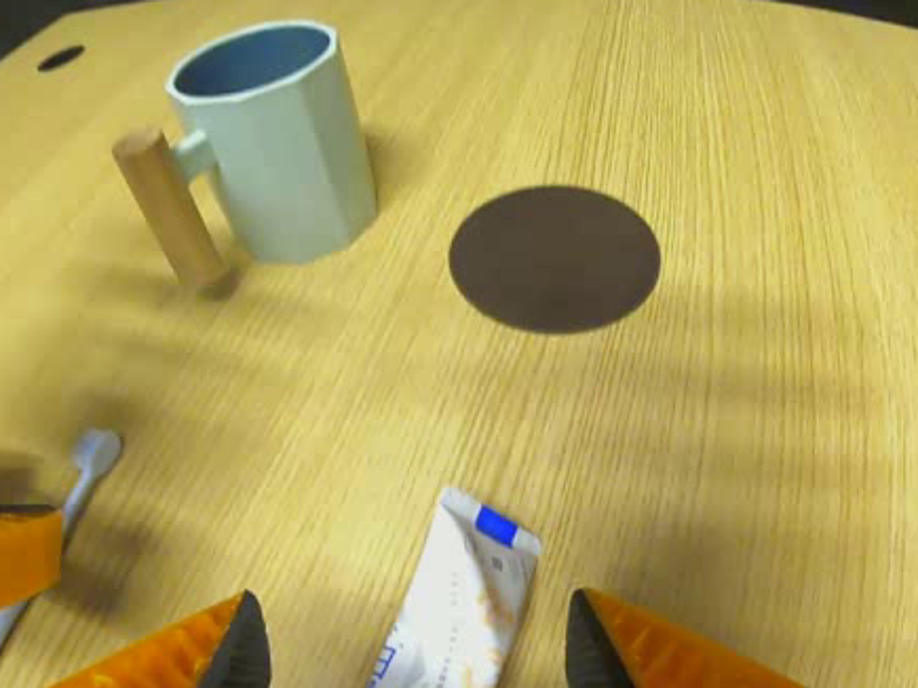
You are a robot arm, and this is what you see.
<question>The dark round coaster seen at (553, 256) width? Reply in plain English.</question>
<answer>About 9.7 centimetres, judging by the image.</answer>
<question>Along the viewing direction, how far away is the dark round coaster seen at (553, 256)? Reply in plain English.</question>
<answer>The dark round coaster seen at (553, 256) sits about 30.3 centimetres away.</answer>
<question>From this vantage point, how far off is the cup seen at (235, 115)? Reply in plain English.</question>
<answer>Close to 26.5 centimetres.</answer>
